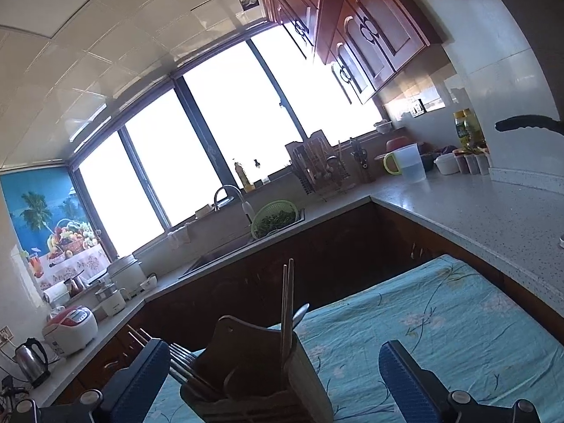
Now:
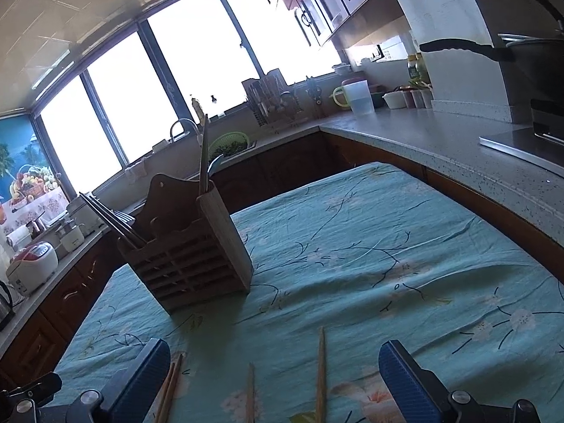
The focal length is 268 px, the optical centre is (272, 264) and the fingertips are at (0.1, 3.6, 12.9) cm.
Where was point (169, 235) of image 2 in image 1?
[247, 399]
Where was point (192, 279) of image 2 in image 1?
out of view
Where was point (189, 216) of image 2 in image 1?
[267, 371]
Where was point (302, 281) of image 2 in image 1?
out of view
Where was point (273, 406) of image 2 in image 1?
out of view
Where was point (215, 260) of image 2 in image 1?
out of view
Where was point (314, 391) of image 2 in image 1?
out of view
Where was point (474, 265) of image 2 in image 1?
[556, 419]
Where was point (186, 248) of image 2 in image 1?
[268, 412]
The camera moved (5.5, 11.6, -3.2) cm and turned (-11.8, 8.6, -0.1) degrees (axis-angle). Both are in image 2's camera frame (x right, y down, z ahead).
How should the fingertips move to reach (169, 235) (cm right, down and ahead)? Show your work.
Same point in image 1: (247, 399)
Lens distortion: too large to triangulate
Depth ≈ 28.9 cm
Right of the camera ≈ -11.8 cm
Down from the camera ≈ -3.4 cm
Offset = (right, down, depth) - fingertips = (-11.8, -3.4, 28.9) - (0.1, 3.6, 12.9) = (-11.9, -7.0, 16.0) cm
Is that point where the fingertips would close? no
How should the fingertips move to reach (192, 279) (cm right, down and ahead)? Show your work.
Same point in image 1: out of view, so can't triangulate
Depth ≈ 32.1 cm
Right of the camera ≈ -9.9 cm
Down from the camera ≈ 1.8 cm
Offset = (right, down, depth) - fingertips = (-9.9, 1.8, 32.1) - (0.1, 3.6, 12.9) = (-10.0, -1.8, 19.2) cm
Is that point where the fingertips would close? no
